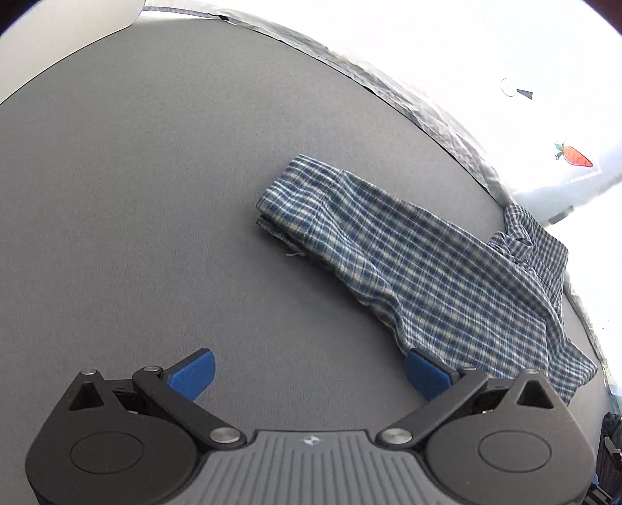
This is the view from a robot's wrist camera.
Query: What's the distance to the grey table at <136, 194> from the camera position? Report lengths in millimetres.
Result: approximately 163mm
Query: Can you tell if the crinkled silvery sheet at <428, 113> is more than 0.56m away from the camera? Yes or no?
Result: no
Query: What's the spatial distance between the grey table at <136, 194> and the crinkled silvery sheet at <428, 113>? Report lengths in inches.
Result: approximately 15.3in
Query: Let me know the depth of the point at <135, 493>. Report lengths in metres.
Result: approximately 0.036m
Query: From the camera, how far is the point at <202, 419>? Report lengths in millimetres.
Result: approximately 65mm
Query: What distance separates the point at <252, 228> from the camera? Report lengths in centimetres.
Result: approximately 18.4cm
